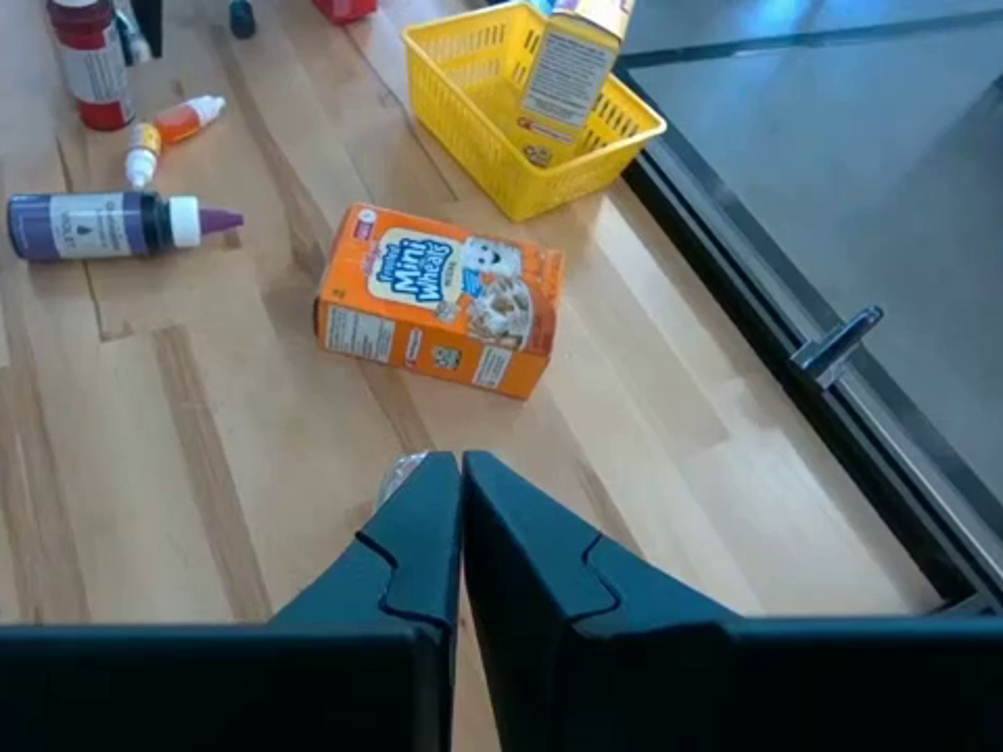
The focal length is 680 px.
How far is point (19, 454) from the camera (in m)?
0.316
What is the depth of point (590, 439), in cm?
36.4
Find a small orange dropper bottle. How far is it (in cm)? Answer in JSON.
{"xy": [187, 118], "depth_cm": 43.2}
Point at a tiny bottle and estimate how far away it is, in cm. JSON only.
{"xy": [65, 226], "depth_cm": 35.4}
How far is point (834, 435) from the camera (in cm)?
37.9
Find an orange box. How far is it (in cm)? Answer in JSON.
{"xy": [437, 303], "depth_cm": 34.5}
